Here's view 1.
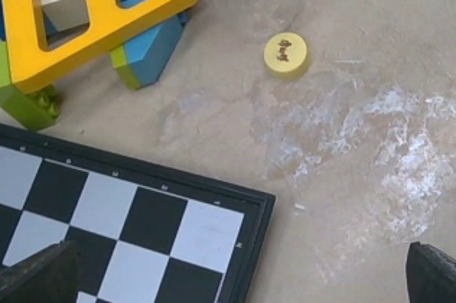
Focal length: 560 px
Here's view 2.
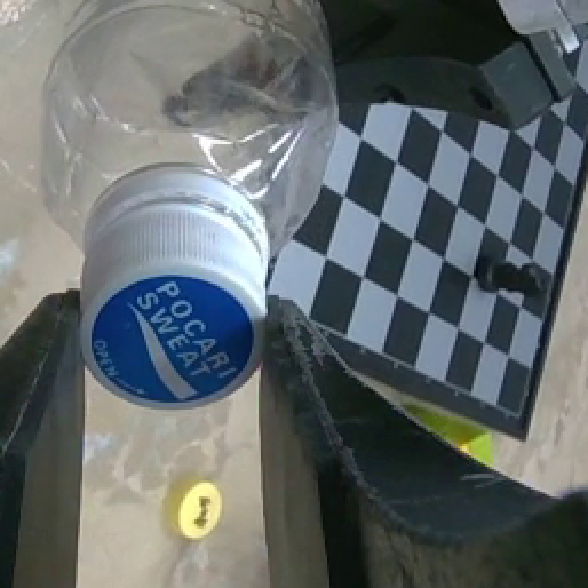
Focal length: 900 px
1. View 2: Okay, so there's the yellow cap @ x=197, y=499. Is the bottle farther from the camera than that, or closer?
closer
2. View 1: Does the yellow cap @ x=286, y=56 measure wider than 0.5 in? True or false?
true
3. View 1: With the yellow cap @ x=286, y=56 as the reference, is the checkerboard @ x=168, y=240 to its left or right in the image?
left
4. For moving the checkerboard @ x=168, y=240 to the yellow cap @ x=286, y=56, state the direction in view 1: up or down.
up
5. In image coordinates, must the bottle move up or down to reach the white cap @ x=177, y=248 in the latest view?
down
